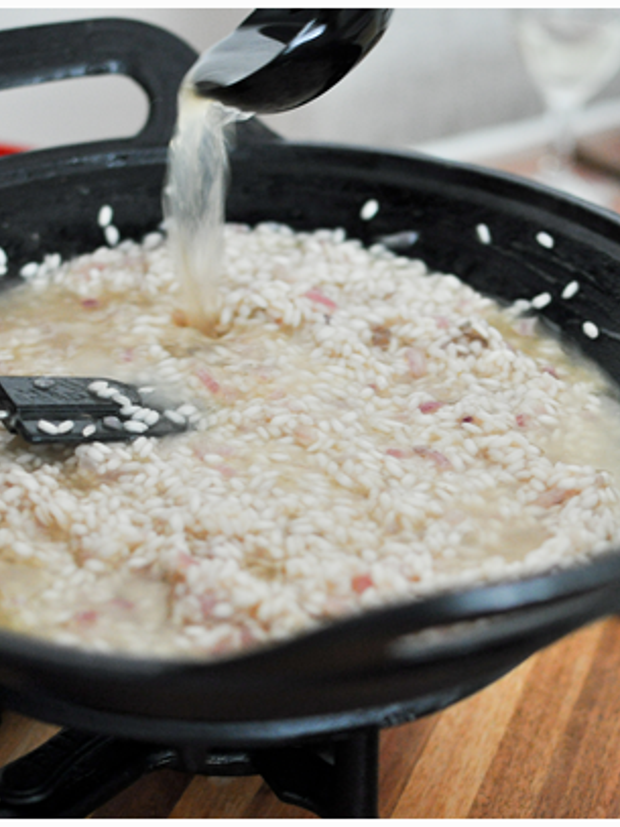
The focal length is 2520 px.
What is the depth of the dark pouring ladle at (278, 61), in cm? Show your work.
Edge pixels: (189, 83), (393, 10)
Actual size ≈ 7.7 cm
Size in pixels = √((393 − 189)² + (83 − 10)²) = 217 px
Depth = focal length × actual size ÷ size in pixels = 2520 × 7.7 ÷ 217 = 89.4 cm
